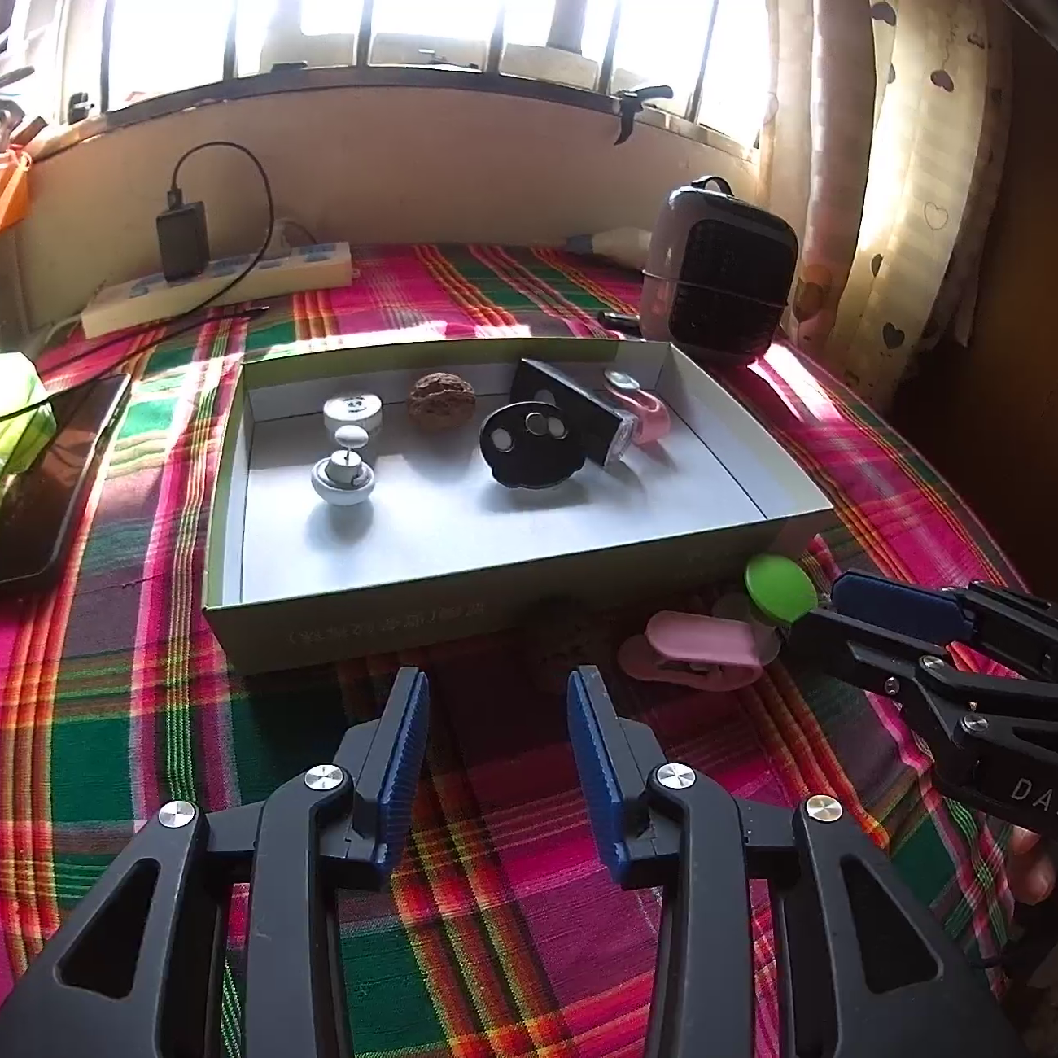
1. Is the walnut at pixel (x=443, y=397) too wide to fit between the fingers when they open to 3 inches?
No
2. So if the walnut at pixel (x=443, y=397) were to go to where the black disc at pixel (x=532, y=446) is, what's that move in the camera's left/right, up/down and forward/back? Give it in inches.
Right: 1.6 inches, down: 1.0 inches, back: 0.3 inches
